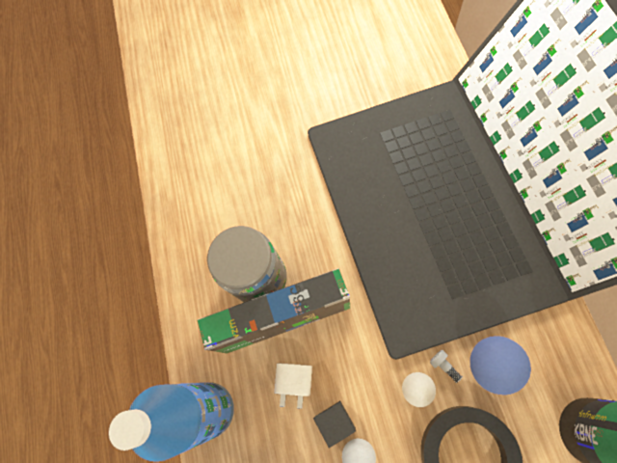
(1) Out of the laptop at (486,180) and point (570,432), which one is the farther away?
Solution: the laptop at (486,180)
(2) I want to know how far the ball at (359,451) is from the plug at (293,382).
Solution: around 10.9 cm
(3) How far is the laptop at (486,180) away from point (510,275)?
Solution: around 13.6 cm
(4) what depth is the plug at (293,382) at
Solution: around 54.2 cm
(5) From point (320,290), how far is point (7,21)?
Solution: around 185.8 cm
